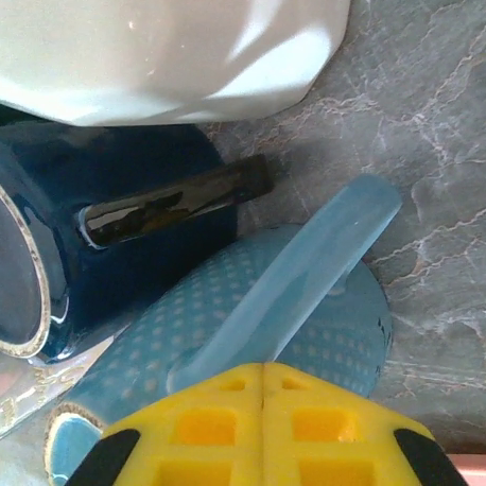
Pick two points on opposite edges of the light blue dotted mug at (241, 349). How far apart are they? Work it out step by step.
True span ~ 11.2 cm
Edge pixels: (44, 455), (374, 279)
Span in pixels = sqrt((374 - 44)**2 + (455 - 279)**2) = 374 px
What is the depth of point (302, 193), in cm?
16.6
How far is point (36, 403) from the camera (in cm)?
22.2
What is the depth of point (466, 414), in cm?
15.8
